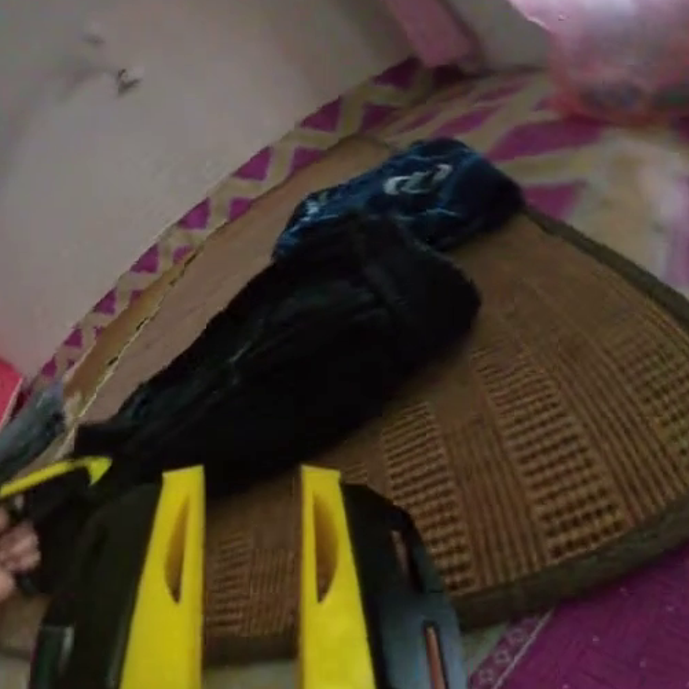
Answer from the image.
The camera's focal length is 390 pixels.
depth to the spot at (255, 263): 0.9 meters
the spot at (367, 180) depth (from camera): 0.6 meters
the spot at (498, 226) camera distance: 0.4 meters
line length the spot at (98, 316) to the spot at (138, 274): 0.4 meters
